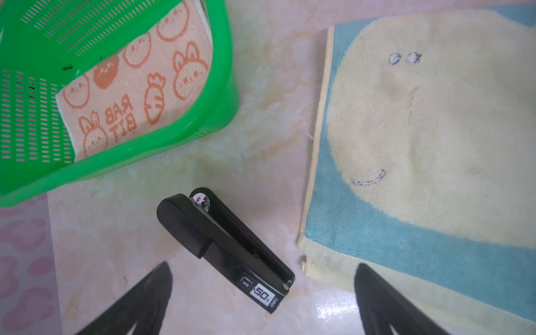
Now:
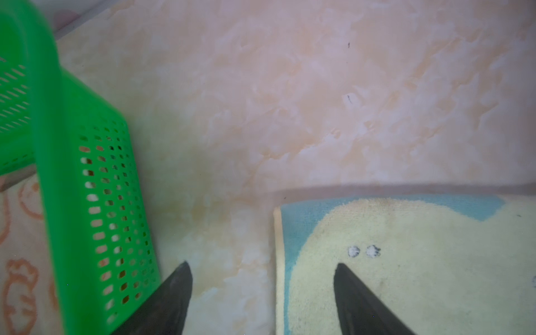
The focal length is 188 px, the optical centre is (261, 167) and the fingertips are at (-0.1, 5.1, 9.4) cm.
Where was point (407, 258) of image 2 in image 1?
[447, 63]
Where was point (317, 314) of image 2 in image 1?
[352, 111]
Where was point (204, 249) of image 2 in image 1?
[271, 76]
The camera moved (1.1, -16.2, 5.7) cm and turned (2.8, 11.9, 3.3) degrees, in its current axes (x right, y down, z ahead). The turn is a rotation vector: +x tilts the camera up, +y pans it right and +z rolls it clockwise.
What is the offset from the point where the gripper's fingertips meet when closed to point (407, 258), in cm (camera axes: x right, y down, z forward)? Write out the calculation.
In image 1: (447, 63)
Lens distortion: small
With the camera's turn undone = (447, 63) rotated by (-2.8, -11.9, -3.3) degrees = (374, 81)
Shift in y = 81 − 258 = -177 px
Pixels from centre = 81 − 167 = -86 px
Depth = (focal length × move down − pixels from centre × move ahead) ÷ shift = (188 × (-16.2) − (-86) × 5.7) ÷ (-177) = (-3045.6 − (-490.2)) ÷ (-177) = -2555.4 ÷ (-177) = 14.4 cm
Right of the camera ≈ 11.3 cm
Down from the camera ≈ 6.6 cm
Offset = (right, down, depth) − fingertips = (11.3, 6.6, 14.4) − (-0.1, 5.1, 9.4) = (11.4, 1.5, 5.0) cm
Is that point where the fingertips would close? no
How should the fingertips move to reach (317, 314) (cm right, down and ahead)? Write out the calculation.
In image 1: (352, 111)
Lens distortion: small
With the camera's turn undone = (352, 111) rotated by (-2.8, -11.9, -3.3) degrees = (304, 121)
Shift in y = 121 − 314 = -193 px
Pixels from centre = 121 − 167 = -46 px
Depth = (focal length × move down − pixels from centre × move ahead) ÷ shift = (188 × (-16.2) − (-46) × 5.7) ÷ (-193) = (-3045.6 − (-262.2)) ÷ (-193) = -2783.4 ÷ (-193) = 14.4 cm
Right of the camera ≈ 4.4 cm
Down from the camera ≈ 10.5 cm
Offset = (right, down, depth) − fingertips = (4.4, 10.5, 14.4) − (-0.1, 5.1, 9.4) = (4.5, 5.4, 5.0) cm
Is that point where the fingertips would close? no
